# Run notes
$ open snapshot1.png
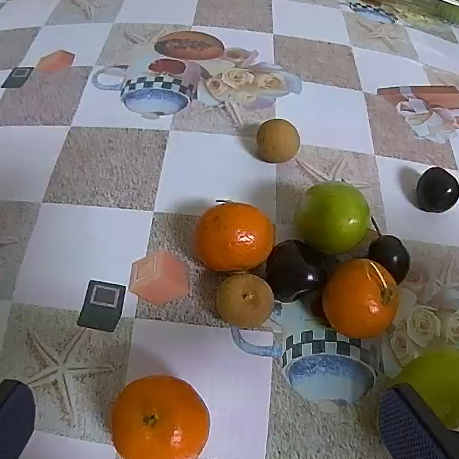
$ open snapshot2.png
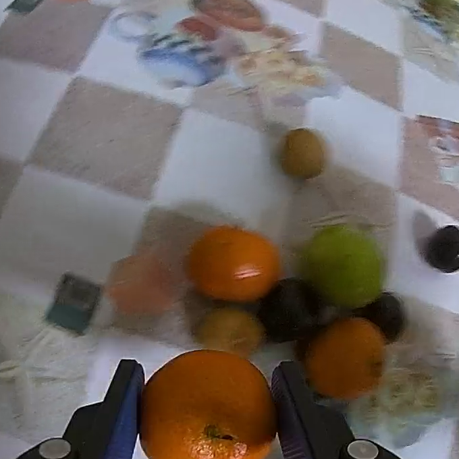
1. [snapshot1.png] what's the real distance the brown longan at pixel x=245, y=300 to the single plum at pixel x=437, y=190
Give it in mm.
142 millimetres.
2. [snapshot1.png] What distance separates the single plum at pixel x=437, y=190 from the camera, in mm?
219 millimetres.
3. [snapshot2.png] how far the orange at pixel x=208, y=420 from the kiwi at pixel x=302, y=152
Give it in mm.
148 millimetres.
